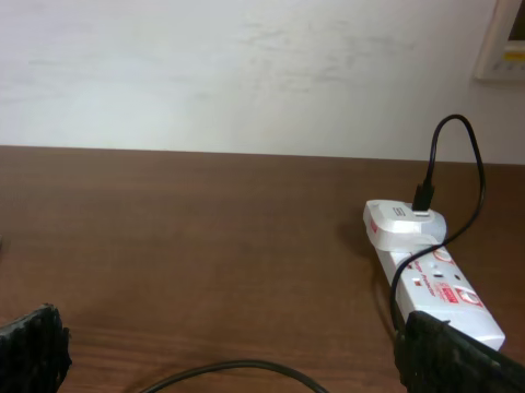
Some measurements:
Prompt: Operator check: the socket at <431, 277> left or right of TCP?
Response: That's right.

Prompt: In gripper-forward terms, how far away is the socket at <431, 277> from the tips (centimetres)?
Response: 19.0 centimetres.

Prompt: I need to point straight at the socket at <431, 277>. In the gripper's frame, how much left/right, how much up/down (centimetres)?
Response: Shift 17.7 centimetres right and 13.0 centimetres down.

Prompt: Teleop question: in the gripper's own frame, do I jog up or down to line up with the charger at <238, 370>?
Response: It's down in the gripper's frame.

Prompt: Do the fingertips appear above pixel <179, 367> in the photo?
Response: Yes.

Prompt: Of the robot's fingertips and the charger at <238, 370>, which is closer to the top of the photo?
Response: The robot's fingertips are nearer the top of the photo than the charger at <238, 370>.

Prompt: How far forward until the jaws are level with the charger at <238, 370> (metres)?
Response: The charger at <238, 370> is 0.117 metres ahead.

